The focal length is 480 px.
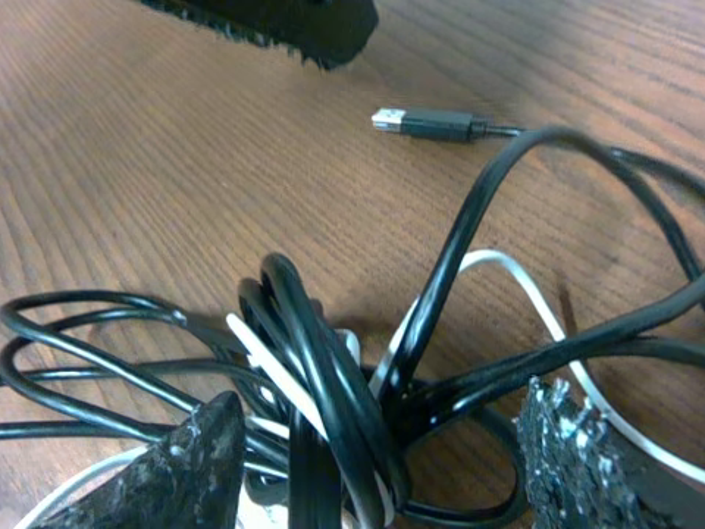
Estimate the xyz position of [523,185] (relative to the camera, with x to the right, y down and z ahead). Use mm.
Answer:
(64, -29, 176)

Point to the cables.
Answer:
[322,373]

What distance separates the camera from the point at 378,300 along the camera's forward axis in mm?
166

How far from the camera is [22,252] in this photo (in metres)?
0.22

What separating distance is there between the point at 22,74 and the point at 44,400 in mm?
233

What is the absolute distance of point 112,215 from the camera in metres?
0.22

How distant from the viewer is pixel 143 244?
8.08 inches

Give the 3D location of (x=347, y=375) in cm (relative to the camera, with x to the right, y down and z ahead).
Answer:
(-0.1, 2.1, 9.1)

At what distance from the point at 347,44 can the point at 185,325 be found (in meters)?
0.12

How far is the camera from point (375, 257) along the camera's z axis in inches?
6.89

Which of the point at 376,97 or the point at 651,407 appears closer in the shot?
the point at 651,407

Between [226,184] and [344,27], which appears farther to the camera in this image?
[226,184]

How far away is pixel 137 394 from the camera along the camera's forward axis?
0.559 ft

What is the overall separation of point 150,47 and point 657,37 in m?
0.27

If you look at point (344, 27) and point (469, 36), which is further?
point (469, 36)

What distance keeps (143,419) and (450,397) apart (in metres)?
0.11

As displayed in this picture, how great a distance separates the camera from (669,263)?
0.15 meters

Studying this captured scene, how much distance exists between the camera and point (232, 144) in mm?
224
